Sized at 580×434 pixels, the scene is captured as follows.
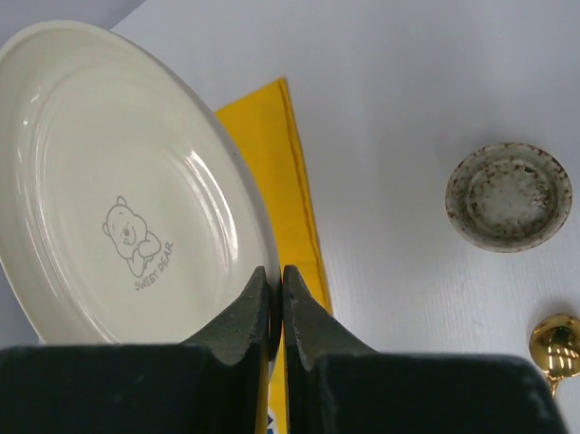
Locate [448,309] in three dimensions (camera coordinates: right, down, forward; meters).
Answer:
(0.128, 0.075, 0.299)

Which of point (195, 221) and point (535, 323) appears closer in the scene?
point (195, 221)

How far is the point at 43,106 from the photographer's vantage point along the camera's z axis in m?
0.183

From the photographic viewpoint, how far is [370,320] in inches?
13.27

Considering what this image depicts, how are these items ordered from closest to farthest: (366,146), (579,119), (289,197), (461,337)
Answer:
(579,119)
(461,337)
(366,146)
(289,197)

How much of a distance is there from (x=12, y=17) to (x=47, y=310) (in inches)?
20.08

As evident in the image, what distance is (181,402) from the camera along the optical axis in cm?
3.1

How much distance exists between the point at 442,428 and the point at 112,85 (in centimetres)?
17.5

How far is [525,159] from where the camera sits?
0.257m

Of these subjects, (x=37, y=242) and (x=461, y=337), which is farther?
(x=461, y=337)

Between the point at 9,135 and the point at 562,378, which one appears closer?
the point at 9,135

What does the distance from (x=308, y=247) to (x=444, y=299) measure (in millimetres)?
133

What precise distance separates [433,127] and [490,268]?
0.119 meters

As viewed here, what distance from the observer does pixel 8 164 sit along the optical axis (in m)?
0.200

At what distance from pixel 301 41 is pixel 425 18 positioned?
4.71 inches

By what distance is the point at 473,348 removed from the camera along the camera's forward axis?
11.40 inches

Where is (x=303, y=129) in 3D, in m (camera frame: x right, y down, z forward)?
(0.013, -0.087, 0.369)

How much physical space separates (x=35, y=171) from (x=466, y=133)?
291mm

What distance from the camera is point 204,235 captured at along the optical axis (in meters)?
0.167

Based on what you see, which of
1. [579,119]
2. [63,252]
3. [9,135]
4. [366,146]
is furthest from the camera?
[366,146]

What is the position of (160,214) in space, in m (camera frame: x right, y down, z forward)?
(-0.062, -0.001, 0.177)

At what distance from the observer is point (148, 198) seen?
0.582 feet

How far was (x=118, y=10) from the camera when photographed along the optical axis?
52.9cm
